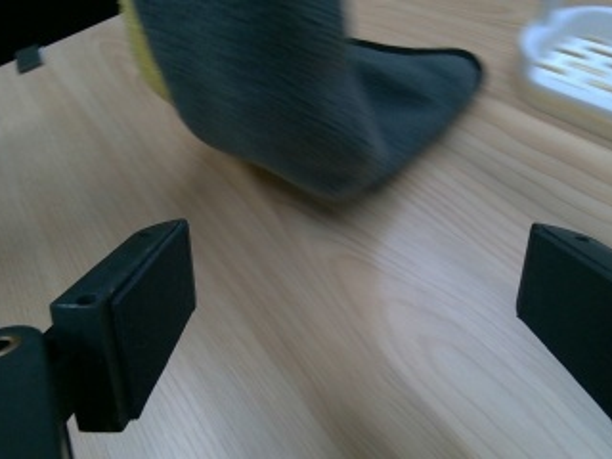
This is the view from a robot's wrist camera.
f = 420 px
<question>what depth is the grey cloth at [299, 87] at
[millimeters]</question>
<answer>Somewhere near 141 mm.</answer>
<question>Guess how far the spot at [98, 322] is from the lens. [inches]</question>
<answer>The spot at [98, 322] sits about 2.5 in away.</answer>
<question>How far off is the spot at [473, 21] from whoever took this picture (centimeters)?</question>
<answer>28.3 cm, roughly.</answer>
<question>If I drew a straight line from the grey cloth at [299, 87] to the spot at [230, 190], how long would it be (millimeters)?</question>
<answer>roughly 90 mm</answer>
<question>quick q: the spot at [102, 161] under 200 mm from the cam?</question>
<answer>no</answer>
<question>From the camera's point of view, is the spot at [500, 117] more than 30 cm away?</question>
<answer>no</answer>
